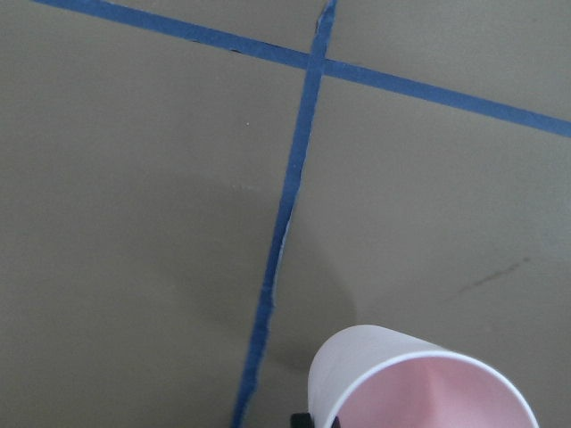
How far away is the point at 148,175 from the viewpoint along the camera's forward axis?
0.775 ft

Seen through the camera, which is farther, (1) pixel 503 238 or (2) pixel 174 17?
(1) pixel 503 238

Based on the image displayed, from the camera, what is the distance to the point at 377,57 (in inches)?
10.03

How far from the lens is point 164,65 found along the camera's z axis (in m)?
0.238

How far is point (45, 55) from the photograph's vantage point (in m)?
0.230

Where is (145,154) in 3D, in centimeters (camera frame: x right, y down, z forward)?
(-8.0, -3.5, 23.6)

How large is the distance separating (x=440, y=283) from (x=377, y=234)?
5.0 cm

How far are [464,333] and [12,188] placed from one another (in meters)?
0.278

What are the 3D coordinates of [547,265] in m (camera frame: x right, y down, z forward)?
(0.169, 0.032, 0.267)

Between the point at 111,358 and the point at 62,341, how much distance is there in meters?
0.029

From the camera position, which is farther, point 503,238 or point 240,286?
point 503,238

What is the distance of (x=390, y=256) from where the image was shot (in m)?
0.254

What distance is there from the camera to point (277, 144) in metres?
0.246

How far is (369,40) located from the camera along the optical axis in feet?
0.834

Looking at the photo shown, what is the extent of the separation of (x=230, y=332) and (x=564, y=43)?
284mm

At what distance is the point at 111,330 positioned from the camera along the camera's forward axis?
23.3 centimetres

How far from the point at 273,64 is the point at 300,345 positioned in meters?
0.168

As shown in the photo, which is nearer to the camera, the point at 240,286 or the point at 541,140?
the point at 240,286

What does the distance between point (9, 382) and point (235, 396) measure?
0.124 meters

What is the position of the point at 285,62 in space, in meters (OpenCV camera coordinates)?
(-0.001, -0.092, 0.247)

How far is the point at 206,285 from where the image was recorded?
24.0 centimetres
